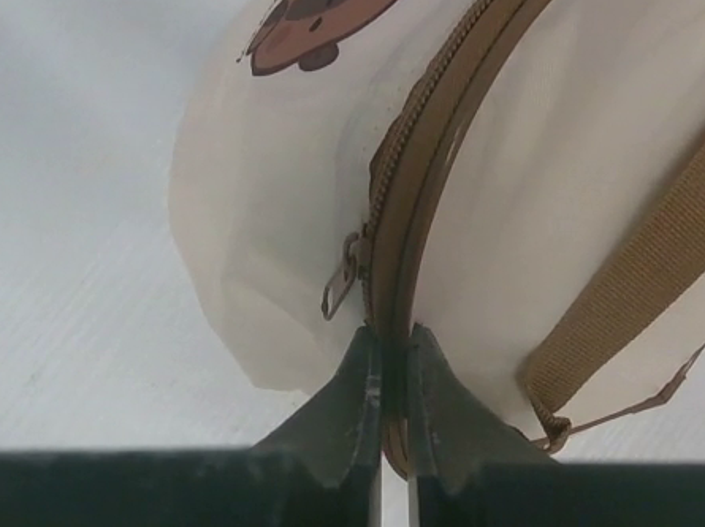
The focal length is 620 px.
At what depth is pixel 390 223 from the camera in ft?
0.408

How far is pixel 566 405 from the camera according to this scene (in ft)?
0.580

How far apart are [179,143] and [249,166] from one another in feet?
0.342

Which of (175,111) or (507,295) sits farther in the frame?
(175,111)

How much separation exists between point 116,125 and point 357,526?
273mm

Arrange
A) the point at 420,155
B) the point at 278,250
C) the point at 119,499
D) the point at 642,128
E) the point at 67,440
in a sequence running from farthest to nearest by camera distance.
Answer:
the point at 67,440 → the point at 278,250 → the point at 642,128 → the point at 420,155 → the point at 119,499

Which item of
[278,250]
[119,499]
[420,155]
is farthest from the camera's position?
[278,250]

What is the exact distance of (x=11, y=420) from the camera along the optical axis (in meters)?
0.288

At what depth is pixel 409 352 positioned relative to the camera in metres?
0.124

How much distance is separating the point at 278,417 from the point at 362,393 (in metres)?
0.200

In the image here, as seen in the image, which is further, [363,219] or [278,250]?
[278,250]

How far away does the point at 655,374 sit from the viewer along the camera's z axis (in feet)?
0.620

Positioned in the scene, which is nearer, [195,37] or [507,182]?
[507,182]

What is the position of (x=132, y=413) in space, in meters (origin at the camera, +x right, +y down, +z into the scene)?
(-0.099, 0.068, 0.289)

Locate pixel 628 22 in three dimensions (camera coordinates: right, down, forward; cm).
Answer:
(5.9, -5.1, 12.8)

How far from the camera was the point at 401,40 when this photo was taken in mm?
149

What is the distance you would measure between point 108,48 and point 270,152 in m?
0.155

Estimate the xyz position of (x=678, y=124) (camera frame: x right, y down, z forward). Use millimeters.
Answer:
(81, -35, 148)

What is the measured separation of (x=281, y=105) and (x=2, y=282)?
183mm

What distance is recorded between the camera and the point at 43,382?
0.946ft

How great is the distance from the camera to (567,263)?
0.493ft

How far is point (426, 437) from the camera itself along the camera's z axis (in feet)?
0.270

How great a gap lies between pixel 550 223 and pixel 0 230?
25.0 cm
